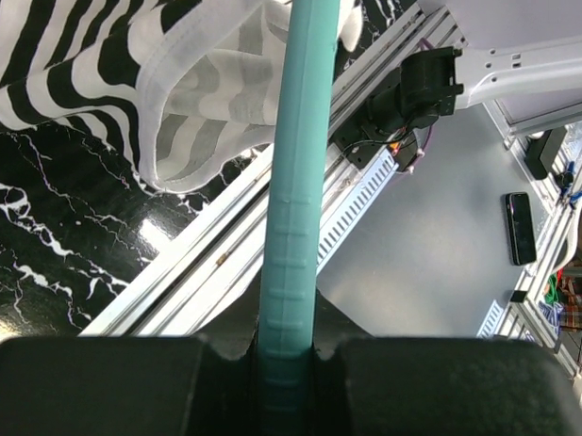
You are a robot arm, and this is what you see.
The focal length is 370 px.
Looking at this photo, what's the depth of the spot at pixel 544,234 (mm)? Maybe 812 mm.
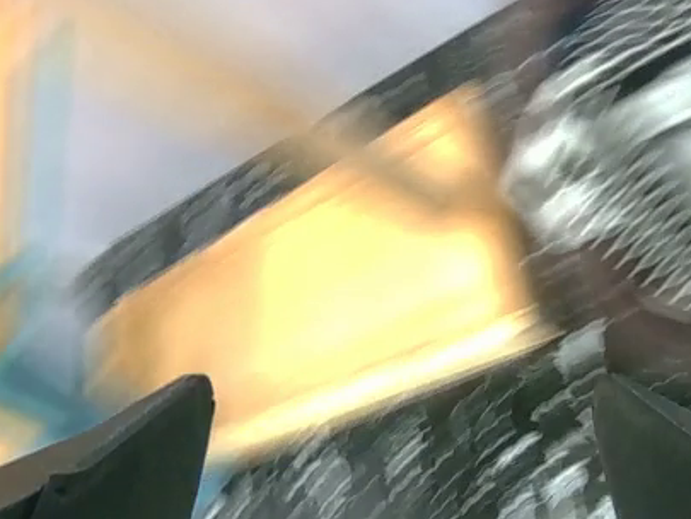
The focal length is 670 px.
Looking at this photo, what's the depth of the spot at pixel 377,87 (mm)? Maybe 737 mm.
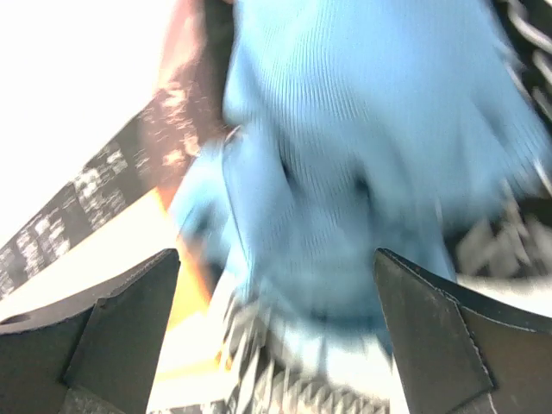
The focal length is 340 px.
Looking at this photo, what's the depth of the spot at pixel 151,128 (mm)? Maybe 418 mm.
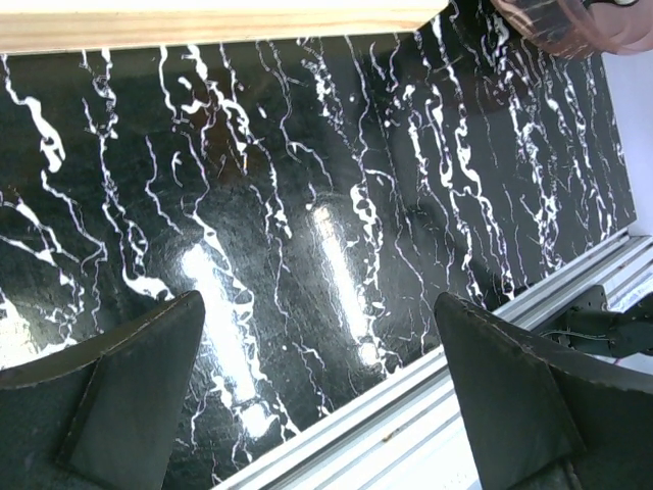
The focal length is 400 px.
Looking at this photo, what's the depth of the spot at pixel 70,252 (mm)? Maybe 284 mm.
